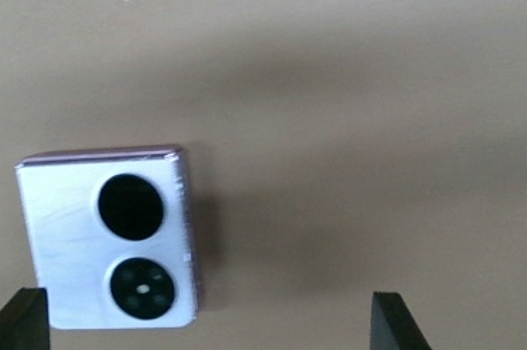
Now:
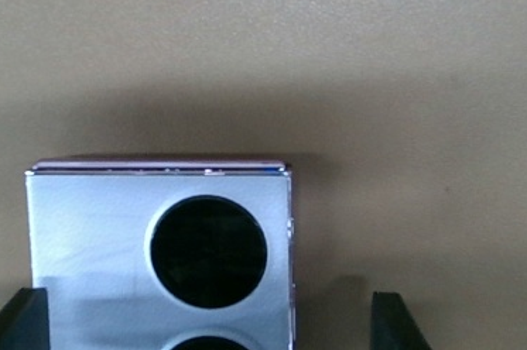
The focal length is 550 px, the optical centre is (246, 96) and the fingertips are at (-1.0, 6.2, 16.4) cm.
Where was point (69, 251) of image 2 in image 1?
[49, 211]
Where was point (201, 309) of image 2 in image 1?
[130, 241]
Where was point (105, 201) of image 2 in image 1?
[66, 180]
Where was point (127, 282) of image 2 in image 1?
[85, 228]
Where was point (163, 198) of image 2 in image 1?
[100, 176]
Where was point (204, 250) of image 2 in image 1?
[128, 204]
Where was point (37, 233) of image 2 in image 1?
[29, 201]
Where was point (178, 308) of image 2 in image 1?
[116, 242]
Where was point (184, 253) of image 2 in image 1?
[117, 207]
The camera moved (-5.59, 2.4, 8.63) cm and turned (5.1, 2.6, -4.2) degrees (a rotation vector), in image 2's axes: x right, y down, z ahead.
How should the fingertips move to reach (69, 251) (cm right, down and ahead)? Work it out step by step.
Same point in image 1: (49, 211)
Lens distortion: small
Corrected for the turn = (49, 211) rotated by (-5.1, -2.6, 4.2) degrees = (6, 249)
Shift in x = 6 - 69 = -63 px
Pixels from centre = 6 - 246 = -240 px
Depth = (focal length · move right - pixels from centre · move ahead) / shift = (550 · (-5.59) - (-240) · 8.63) / (-63) = (-3074.5 - (-2071.2)) / (-63) = -1003.3 / (-63) = 15.9 cm
Right of the camera = (x - centre x) · depth / focal length = (69 - 246) · 15.9 / 550 = -5.1 cm
Down from the camera = (y - centre y) · depth / focal length = (251 - 96) · 15.9 / 550 = 4.5 cm
From the fingertips = (right, down, depth) - fingertips = (-5.1, 4.5, 15.9) - (-1.0, 6.2, 16.4) = (-4.1, -1.7, -0.5) cm
Between the fingers? no
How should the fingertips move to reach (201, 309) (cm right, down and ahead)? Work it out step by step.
Same point in image 1: (130, 241)
Lens distortion: small
Corrected for the turn = (130, 241) rotated by (-5.1, -2.6, 4.2) degrees = (87, 286)
Shift in x = 87 - 201 = -114 px
Pixels from centre = 87 - 246 = -159 px
Depth = (focal length · move right - pixels from centre · move ahead) / shift = (550 · (-5.59) - (-159) · 8.63) / (-114) = (-3074.5 - (-1372.17)) / (-114) = -1702.33 / (-114) = 14.9 cm
Right of the camera = (x - centre x) · depth / focal length = (201 - 246) · 14.9 / 550 = -1.2 cm
Down from the camera = (y - centre y) · depth / focal length = (309 - 96) · 14.9 / 550 = 5.8 cm
From the fingertips = (right, down, depth) - fingertips = (-1.2, 5.8, 14.9) - (-1.0, 6.2, 16.4) = (-0.2, -0.4, -1.5) cm
Between the fingers? yes
